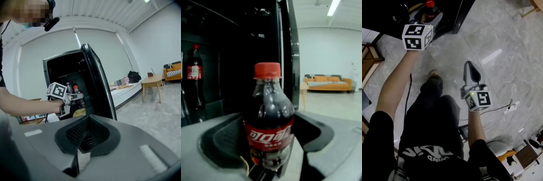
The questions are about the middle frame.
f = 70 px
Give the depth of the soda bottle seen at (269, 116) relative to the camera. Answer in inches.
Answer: The camera is 3.0 inches from the soda bottle seen at (269, 116).
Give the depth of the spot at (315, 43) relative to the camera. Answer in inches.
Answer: The camera is 96.8 inches from the spot at (315, 43).
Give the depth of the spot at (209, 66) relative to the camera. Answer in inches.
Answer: The camera is 11.1 inches from the spot at (209, 66).
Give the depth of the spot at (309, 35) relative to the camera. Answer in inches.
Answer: The camera is 95.7 inches from the spot at (309, 35).
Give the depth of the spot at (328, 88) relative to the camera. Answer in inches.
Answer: The camera is 87.5 inches from the spot at (328, 88).
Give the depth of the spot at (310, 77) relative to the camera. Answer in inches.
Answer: The camera is 111.5 inches from the spot at (310, 77).
